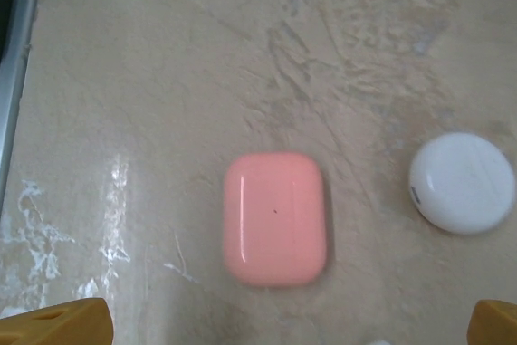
| delta to the round white case @ (462, 182) (gripper frame) | Right 79 millimeters / up 1 millimeter / forward 79 millimeters |
| axial distance tip to the closed coral-pink charging case @ (273, 217) | 64 millimeters |
| side shift to align with the closed coral-pink charging case @ (273, 217) | Left 7 millimeters |
